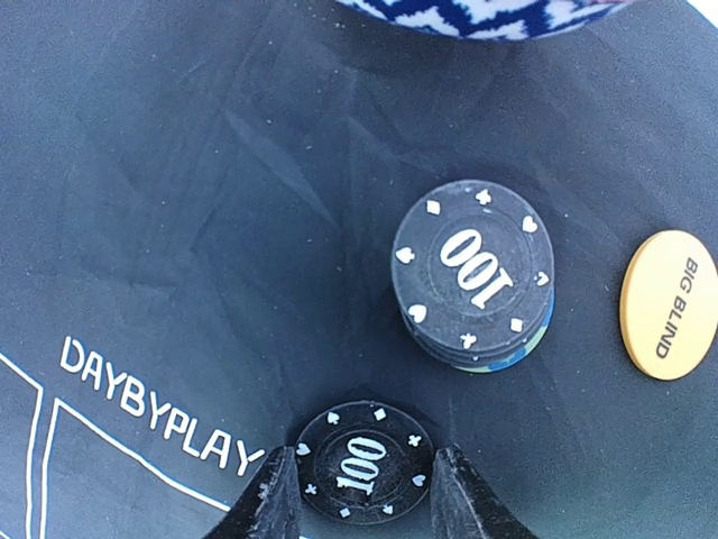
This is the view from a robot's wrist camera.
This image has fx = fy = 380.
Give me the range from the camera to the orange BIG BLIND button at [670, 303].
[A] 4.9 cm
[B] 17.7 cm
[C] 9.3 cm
[C]
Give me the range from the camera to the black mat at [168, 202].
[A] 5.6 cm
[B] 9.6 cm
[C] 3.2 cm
[B]
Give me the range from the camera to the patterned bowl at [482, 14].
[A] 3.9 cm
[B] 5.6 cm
[B]
